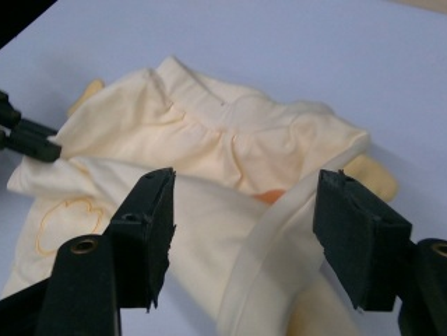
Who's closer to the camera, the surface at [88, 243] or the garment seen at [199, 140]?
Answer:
surface at [88, 243]
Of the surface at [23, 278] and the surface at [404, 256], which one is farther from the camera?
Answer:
surface at [23, 278]
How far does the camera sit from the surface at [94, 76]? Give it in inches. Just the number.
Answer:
14.3
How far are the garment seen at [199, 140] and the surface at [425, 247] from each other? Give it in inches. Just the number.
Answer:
8.3
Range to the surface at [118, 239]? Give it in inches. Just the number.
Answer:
2.7
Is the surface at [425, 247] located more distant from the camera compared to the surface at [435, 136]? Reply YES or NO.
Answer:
NO.
